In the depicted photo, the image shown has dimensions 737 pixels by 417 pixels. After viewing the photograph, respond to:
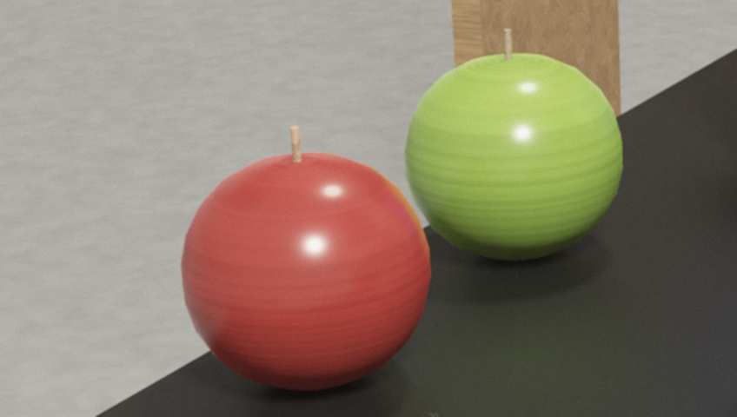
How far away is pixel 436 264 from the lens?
2.266ft

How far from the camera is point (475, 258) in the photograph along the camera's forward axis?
27.33 inches

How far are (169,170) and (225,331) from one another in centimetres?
346.1

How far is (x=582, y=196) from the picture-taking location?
0.660m

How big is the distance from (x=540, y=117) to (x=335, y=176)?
0.108 metres

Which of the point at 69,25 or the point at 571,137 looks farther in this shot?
the point at 69,25

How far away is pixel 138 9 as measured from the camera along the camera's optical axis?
5545 mm

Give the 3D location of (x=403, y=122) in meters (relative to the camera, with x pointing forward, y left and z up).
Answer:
(4.237, -0.076, 0.184)

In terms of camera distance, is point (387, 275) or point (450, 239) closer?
point (387, 275)

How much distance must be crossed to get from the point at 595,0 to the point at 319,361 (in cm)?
197.4

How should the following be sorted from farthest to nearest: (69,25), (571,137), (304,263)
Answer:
(69,25), (571,137), (304,263)

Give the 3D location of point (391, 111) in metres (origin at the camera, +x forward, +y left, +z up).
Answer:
(4.332, -0.051, 0.213)

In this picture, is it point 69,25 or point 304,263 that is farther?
point 69,25

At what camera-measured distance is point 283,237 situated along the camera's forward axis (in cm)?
55.5

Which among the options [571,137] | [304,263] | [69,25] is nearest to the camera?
[304,263]

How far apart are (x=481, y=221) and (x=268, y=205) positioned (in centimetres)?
12.0

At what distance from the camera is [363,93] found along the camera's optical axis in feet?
14.760

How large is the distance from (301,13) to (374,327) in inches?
190.39

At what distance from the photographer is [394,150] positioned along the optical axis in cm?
403.9

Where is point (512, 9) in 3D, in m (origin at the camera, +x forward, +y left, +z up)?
(2.311, -0.169, 0.234)

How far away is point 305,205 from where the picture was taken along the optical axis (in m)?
0.560

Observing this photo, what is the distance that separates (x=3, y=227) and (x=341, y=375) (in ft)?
10.559

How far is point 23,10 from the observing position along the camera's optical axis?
5.637 m
